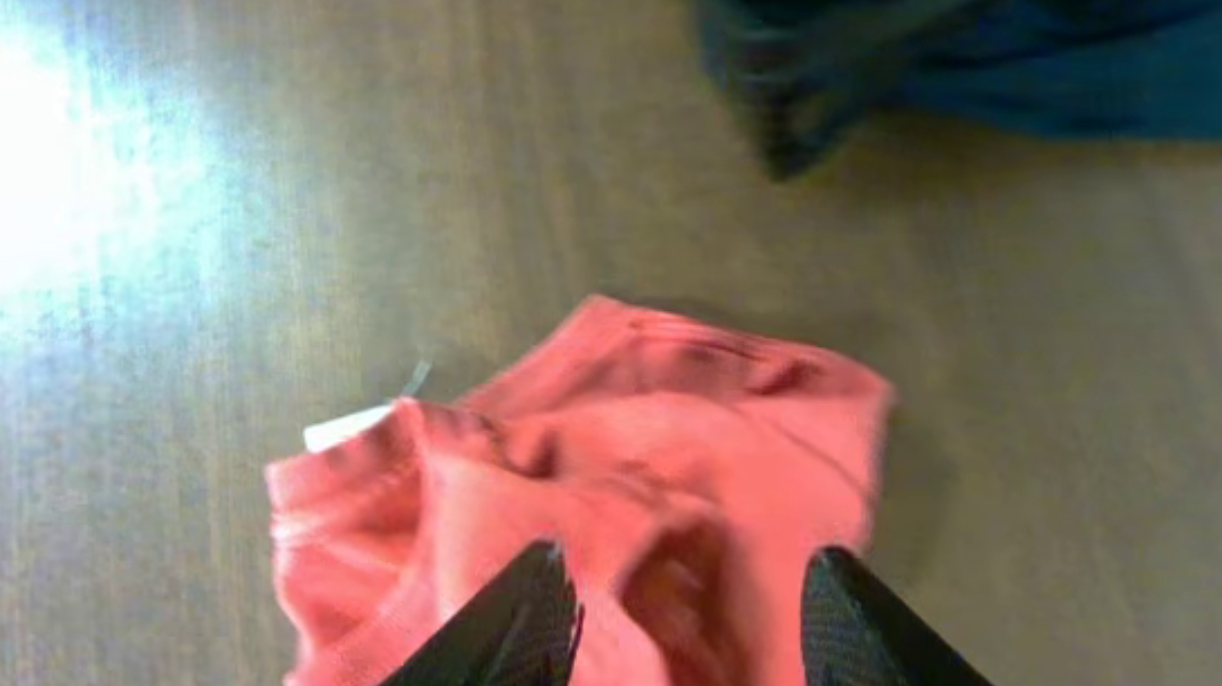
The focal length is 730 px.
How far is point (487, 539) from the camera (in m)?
0.199
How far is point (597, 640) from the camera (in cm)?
19.0
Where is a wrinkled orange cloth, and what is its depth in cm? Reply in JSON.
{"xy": [669, 447], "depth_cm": 21.2}
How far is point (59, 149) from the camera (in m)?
0.257
